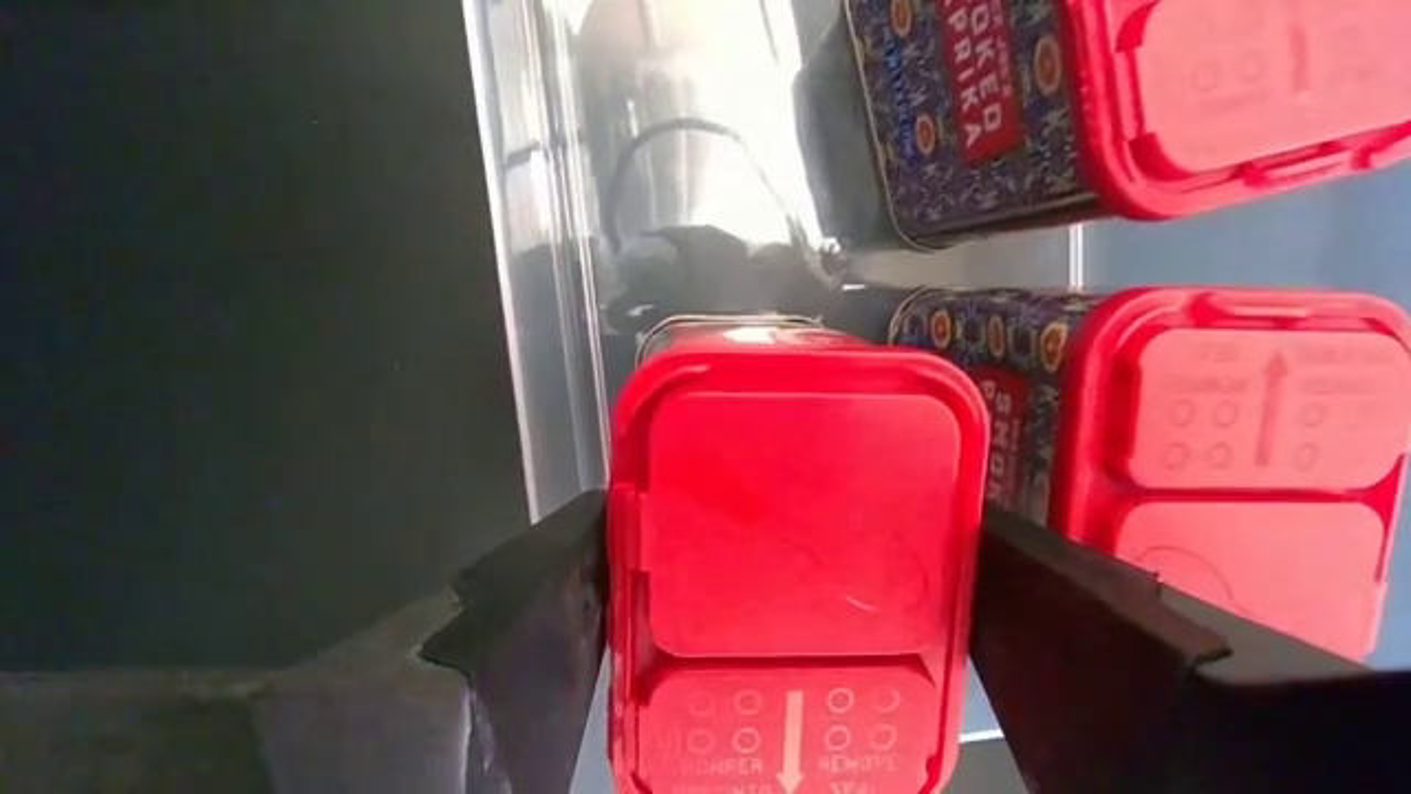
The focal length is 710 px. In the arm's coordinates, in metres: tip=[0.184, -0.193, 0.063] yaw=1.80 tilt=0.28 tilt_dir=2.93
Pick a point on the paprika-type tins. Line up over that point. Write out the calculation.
Paprika-type tins: pixel (796, 576)
Going straight down, the gripper lands at: (789, 520)
Gap right in the image ≈ -0.004 m
Gap up in the image ≈ 0.000 m
Image right, in the arm's axes = (cos(yaw), sin(yaw)) = (cos(1.80), sin(1.80)) = (-0.227, 0.974)
Image up, in the arm's axes = (-sin(yaw), cos(yaw)) = (-0.974, -0.227)
Move = gap right × image right + gap up × image up = -0.004 × (-0.227, 0.974) + 0.000 × (-0.974, -0.227) = (0.001, -0.004) m
New position = tip + move = (0.184, -0.193) + (0.001, -0.004) = (0.185, -0.197) m
Distance to move = √(0.001² + (-0.004)²) = 0.004 m
Lined up before moving (within 0.02 m)? 0.004 < 0.02, so yes
